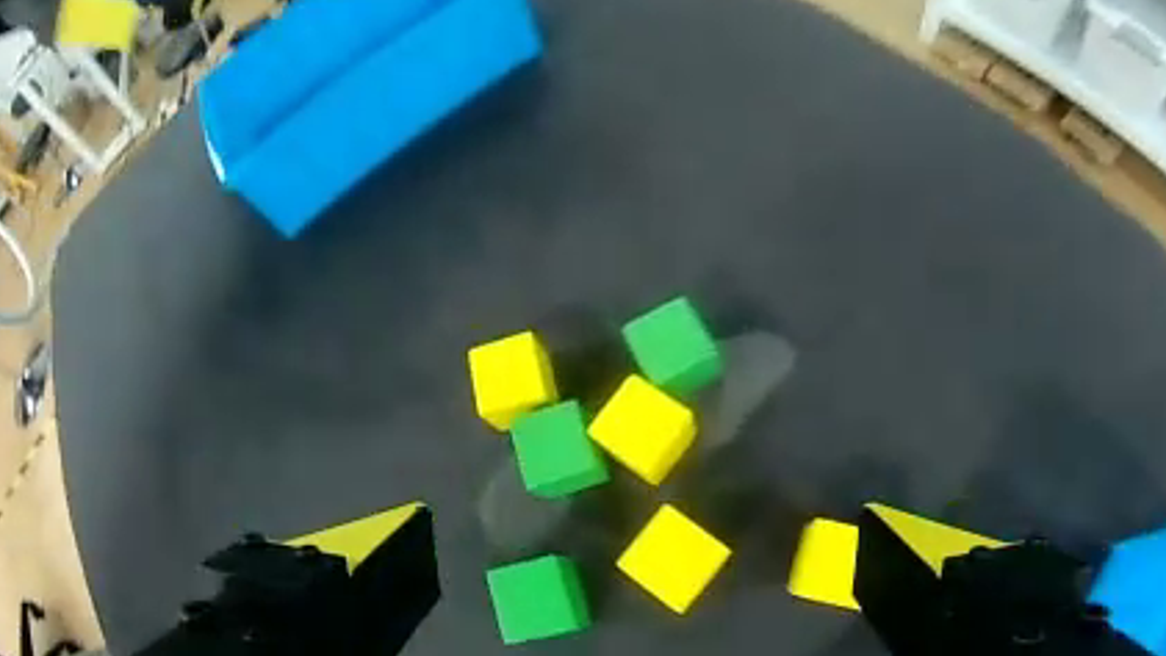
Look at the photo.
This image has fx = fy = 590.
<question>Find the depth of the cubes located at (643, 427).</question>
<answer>Looks like 22.2 cm.</answer>
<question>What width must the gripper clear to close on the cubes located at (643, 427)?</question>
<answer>About 3.6 cm, judging by the image.</answer>
